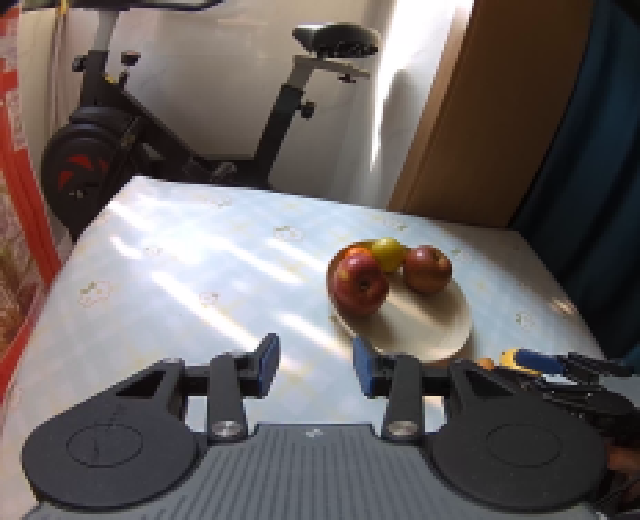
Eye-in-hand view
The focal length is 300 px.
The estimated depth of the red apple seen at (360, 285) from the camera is 30.3cm.
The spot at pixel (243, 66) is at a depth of 80.8cm.
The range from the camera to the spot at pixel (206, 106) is 88.4cm.
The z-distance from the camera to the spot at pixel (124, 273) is 31.1cm.
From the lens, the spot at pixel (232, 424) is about 6.3cm away.
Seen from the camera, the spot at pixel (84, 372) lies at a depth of 21.3cm.
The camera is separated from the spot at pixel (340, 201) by 104.7cm.
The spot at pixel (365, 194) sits 81.4cm from the camera.
